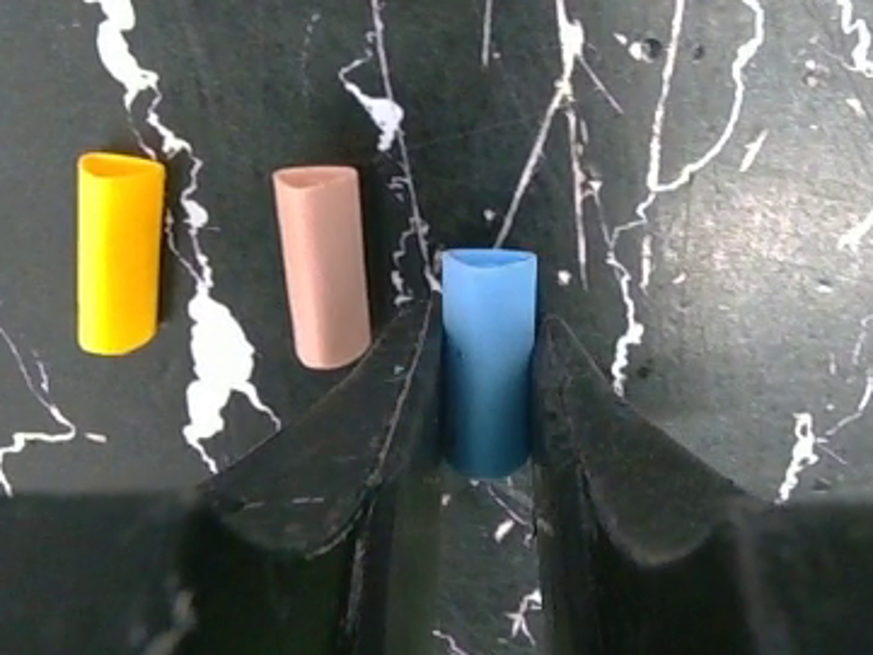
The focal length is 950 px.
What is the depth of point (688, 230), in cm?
14.9
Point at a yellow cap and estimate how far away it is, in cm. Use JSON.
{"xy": [117, 189], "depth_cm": 14.3}
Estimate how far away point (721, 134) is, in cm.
14.4
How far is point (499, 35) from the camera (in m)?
0.14
